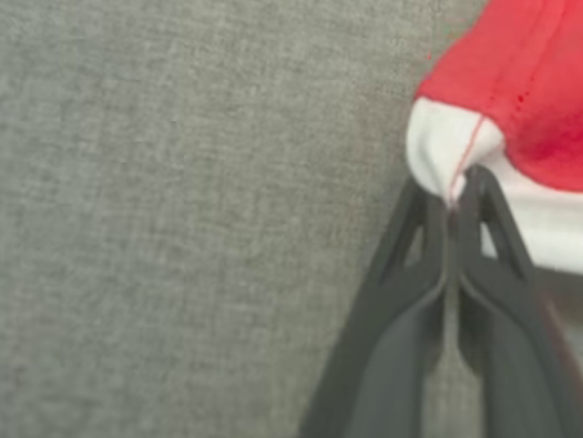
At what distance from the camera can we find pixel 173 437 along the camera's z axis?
0.11m

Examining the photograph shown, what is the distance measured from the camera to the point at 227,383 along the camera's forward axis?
114mm

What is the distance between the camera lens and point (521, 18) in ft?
0.47

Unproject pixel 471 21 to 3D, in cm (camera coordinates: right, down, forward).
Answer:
(4.4, -4.8, 14.4)

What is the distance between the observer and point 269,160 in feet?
0.42

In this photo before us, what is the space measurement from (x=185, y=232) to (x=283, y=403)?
3.5 centimetres

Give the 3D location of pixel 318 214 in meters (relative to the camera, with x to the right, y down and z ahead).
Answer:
(0.006, -0.001, 0.124)

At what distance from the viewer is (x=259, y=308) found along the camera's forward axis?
0.12 m

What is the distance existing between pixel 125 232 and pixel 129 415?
3.1 cm

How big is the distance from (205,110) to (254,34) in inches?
0.85

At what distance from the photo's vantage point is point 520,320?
2.84 inches

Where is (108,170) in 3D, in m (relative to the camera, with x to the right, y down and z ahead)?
(-0.033, -0.009, 0.125)

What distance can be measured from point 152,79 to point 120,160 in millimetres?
18

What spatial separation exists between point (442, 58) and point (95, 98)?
0.07m

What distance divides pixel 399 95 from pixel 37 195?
0.236 feet

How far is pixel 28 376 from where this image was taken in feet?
0.37

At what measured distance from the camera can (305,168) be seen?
0.13 meters

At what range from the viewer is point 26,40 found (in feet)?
0.43
